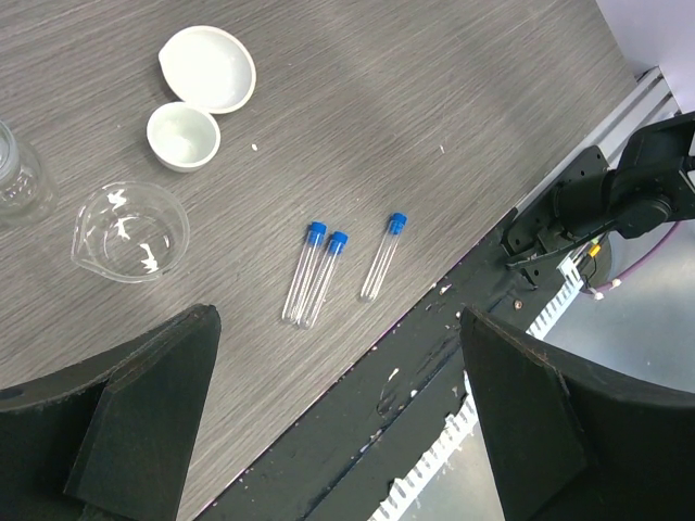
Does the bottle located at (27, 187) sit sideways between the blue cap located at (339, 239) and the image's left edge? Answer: Yes
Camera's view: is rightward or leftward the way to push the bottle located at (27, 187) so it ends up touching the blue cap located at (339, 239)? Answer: Rightward
